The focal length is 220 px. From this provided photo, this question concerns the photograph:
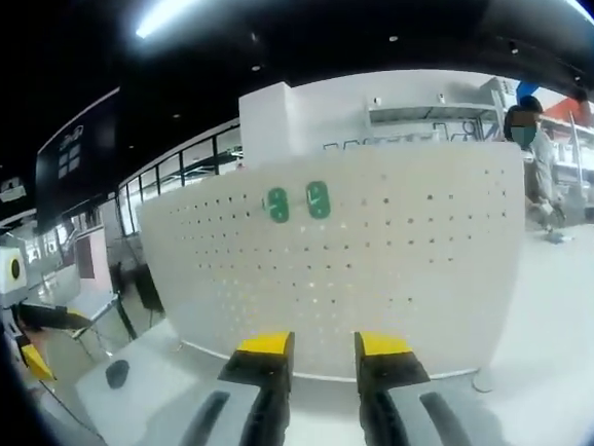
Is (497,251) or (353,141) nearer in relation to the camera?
(497,251)

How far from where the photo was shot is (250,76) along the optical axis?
229.2cm

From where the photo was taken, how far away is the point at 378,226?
23.5 cm

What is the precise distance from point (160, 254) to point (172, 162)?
5059mm

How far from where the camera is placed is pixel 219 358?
40.6 centimetres

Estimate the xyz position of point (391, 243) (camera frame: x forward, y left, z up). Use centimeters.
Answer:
(23.4, -10.8, -2.3)

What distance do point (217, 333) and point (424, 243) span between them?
0.411 m

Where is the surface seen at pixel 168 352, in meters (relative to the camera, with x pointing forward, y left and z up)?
(0.418, 0.348, -0.329)

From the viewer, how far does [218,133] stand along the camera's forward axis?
3756 mm

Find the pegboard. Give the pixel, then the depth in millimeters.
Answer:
(390, 265), 239 millimeters

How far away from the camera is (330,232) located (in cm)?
25.7

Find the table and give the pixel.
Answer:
(574, 337)

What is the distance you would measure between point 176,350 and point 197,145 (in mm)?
4467

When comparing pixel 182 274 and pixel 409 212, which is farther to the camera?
pixel 182 274

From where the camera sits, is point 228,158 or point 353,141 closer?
point 353,141

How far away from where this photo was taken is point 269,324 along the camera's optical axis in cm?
32.5

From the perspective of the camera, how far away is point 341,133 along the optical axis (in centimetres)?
255.3

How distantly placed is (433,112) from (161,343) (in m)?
2.756

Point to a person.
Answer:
[533, 162]

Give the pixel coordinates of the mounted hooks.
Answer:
(319, 199)

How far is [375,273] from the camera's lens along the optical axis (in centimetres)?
24.7
